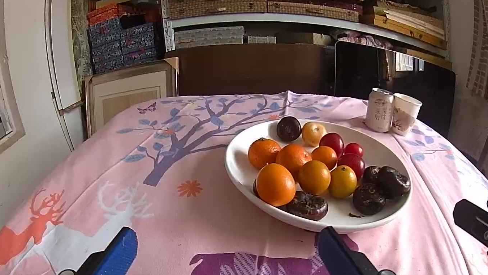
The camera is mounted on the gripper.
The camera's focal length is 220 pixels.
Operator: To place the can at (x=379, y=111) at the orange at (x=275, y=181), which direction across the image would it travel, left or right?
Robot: Left
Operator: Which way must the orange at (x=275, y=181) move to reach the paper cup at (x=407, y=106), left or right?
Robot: Right
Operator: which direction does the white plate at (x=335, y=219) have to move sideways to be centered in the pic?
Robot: Left
